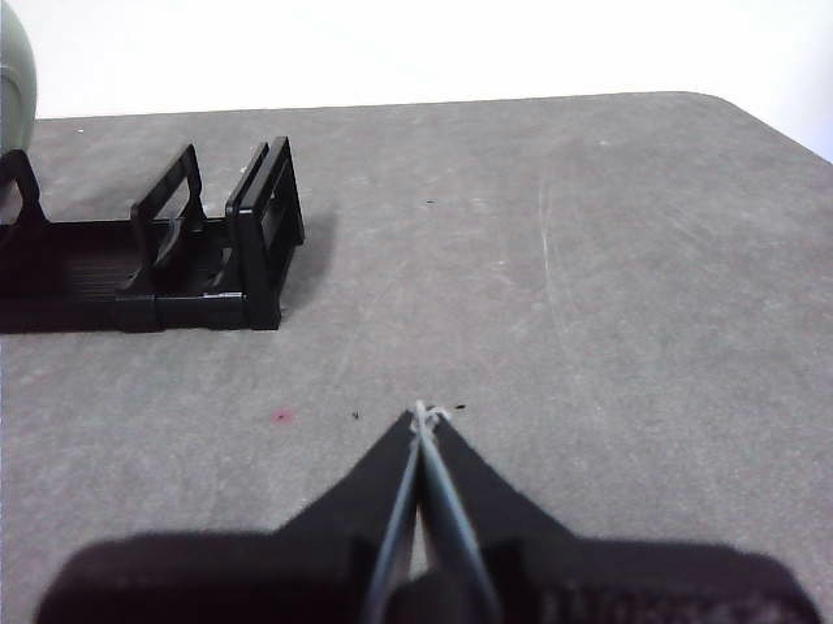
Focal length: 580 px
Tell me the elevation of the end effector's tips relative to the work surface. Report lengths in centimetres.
11.1 centimetres
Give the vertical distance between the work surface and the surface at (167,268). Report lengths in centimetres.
2.0 centimetres
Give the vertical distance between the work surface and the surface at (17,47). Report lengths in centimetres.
14.0 centimetres
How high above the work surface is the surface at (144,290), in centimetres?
2.2 centimetres
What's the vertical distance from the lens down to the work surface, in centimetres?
21.0 centimetres
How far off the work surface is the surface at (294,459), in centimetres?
0.0 centimetres
